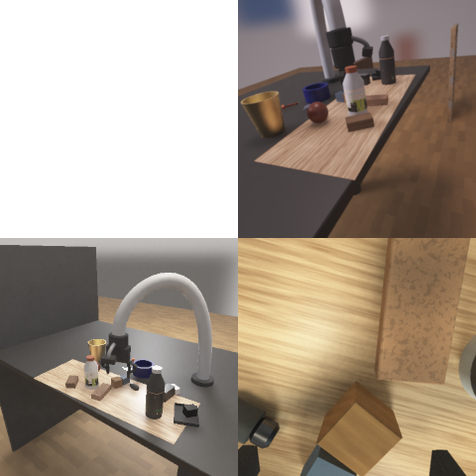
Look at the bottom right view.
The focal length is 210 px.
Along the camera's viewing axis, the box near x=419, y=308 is 11 cm out.
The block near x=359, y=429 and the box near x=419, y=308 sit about 7 cm from each other.
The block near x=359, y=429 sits 11 cm from the camera.
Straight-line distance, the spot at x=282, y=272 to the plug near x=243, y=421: 9 cm.
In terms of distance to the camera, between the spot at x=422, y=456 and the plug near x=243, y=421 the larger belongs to the spot at x=422, y=456.
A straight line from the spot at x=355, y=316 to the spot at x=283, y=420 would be 9 cm long.
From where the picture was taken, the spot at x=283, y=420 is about 15 cm away.
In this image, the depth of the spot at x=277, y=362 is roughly 14 cm.
